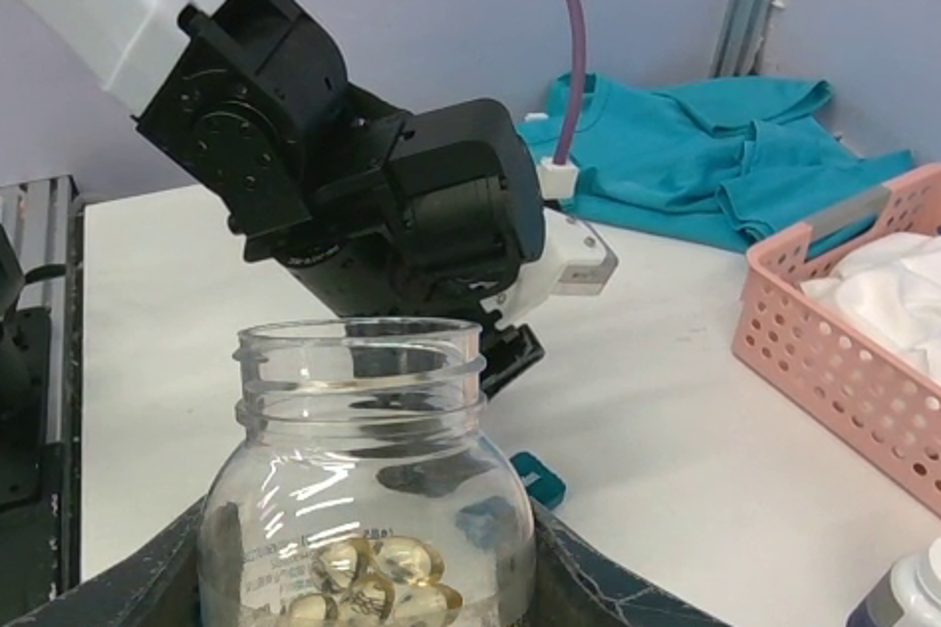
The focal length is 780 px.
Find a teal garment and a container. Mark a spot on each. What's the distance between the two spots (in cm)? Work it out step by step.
Teal garment: at (721, 161), depth ≈ 67.8 cm
Container: at (368, 542), depth ≈ 10.0 cm
Offset in the image plane ≈ 38.7 cm
Depth offset = 67.8 - 10.0 = 57.8 cm
Total distance = √(offset in the image plane² + depth offset²) = √(38.7² + 57.8²) = 69.6 cm
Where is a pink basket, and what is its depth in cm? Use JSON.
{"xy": [914, 429], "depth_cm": 45.1}
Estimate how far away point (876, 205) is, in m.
0.544
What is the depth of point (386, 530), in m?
0.101
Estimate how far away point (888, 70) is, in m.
0.686
